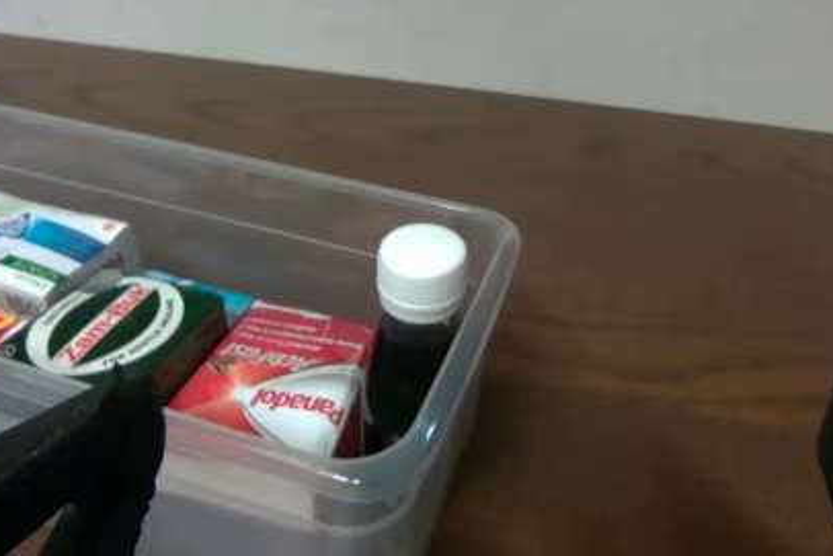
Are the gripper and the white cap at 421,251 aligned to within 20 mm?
no
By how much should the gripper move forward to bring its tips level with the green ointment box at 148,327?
140 mm
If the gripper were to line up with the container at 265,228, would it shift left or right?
left
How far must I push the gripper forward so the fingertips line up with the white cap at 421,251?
115 mm
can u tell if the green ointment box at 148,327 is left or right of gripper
left
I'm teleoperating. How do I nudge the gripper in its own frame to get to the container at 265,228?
106 mm left, then 76 mm down, then 200 mm forward
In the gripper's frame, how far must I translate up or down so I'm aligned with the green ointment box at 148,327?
88 mm down
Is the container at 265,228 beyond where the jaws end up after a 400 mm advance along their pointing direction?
no
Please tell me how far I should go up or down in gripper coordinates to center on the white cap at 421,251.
38 mm down
